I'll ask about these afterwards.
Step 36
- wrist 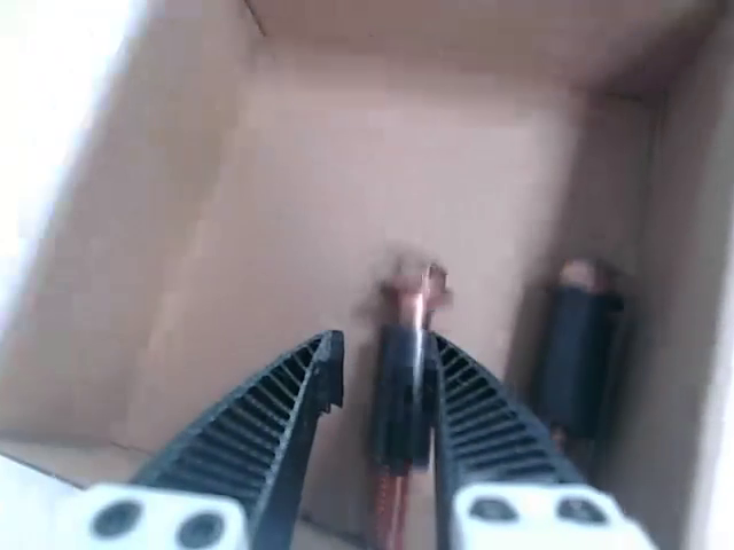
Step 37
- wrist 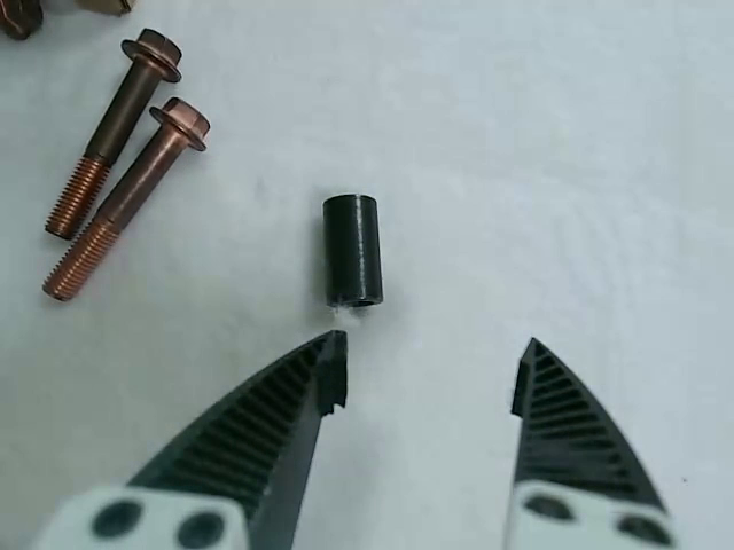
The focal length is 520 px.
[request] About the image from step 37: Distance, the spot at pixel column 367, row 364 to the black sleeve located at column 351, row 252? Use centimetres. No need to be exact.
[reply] The spot at pixel column 367, row 364 and the black sleeve located at column 351, row 252 sit about 4 cm from each other.
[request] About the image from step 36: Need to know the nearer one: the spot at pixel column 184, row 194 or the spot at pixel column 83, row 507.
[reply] Of the spot at pixel column 184, row 194 and the spot at pixel column 83, row 507, the shallower in depth is the spot at pixel column 83, row 507.
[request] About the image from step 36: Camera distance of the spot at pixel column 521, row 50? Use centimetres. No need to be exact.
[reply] The range from the camera to the spot at pixel column 521, row 50 is 18 cm.
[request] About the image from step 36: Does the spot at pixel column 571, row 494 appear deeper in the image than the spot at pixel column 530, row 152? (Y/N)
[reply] N
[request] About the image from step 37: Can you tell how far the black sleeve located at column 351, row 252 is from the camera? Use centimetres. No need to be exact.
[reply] The black sleeve located at column 351, row 252 appears at a camera distance of 16 cm.
